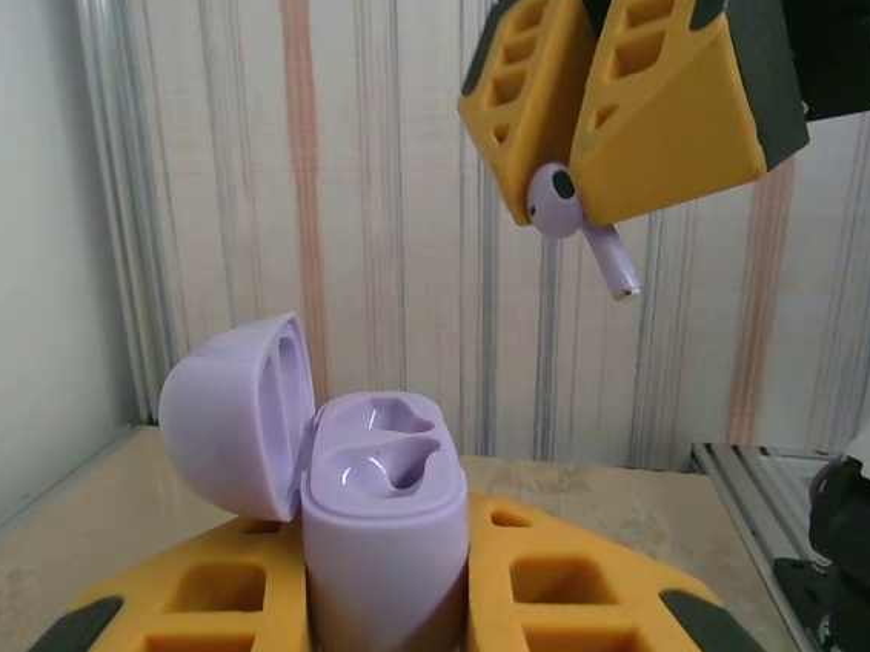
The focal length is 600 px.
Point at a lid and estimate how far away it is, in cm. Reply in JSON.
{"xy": [237, 400], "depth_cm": 6.9}
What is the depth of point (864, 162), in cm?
60.8
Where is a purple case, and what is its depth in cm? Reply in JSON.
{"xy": [371, 469], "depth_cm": 7.6}
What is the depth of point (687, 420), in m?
0.717
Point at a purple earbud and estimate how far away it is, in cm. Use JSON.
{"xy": [555, 208], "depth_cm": 12.1}
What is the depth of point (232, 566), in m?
0.071
